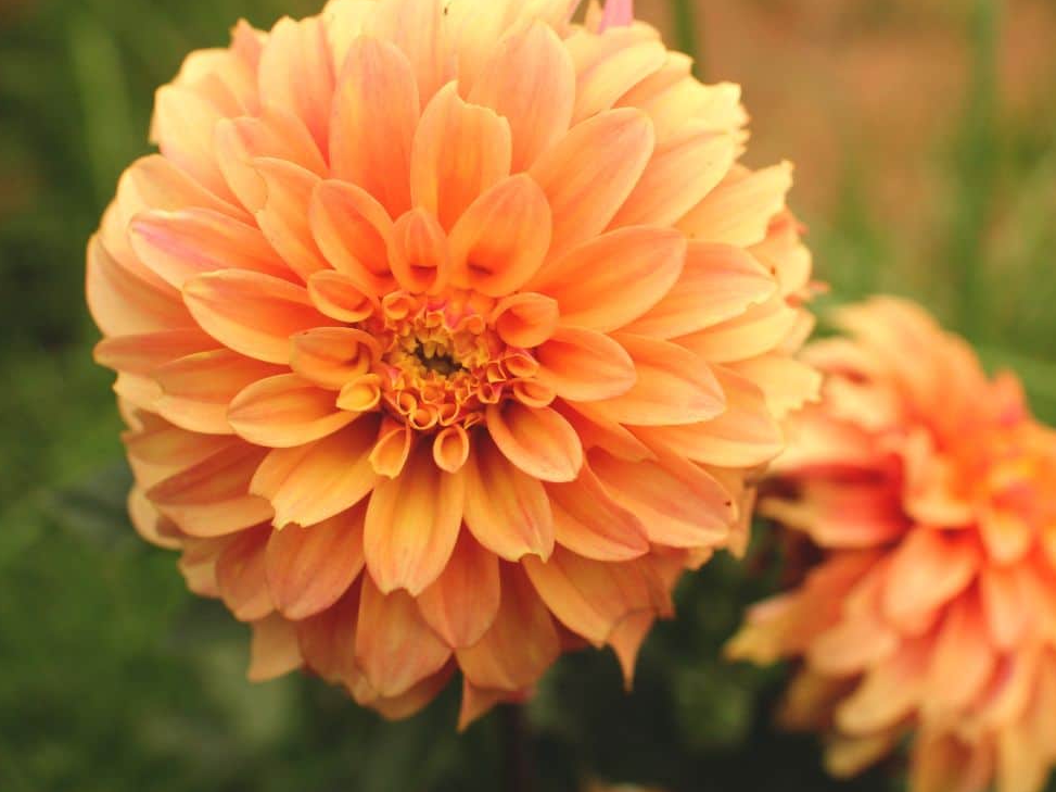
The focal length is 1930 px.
Operator: Could you tell me how far apart the layered petal arrangement seen at (445, 330) and the flower petal seen at (613, 277) really are?
Robot: About 3 cm
Operator: please estimate depth for the layered petal arrangement seen at (445, 330)
Robot: About 32 cm
Operator: Work out how far the flower petal seen at (613, 277) is from the camera's viewpoint.
Robot: About 31 cm
Operator: Estimate the distance from the camera to pixel (465, 637).
Robot: About 30 cm
Operator: i need the depth for pixel (674, 498)
Robot: About 30 cm
Operator: From where this photo was taken, how far away is pixel (224, 555)?
Robot: About 31 cm
Operator: Work out how far pixel (584, 208) is from the camera's viewpoint.
Robot: About 31 cm
Operator: What's the as-the-crow-flies distance from pixel (674, 498) to pixel (224, 555)?
Robot: About 7 cm
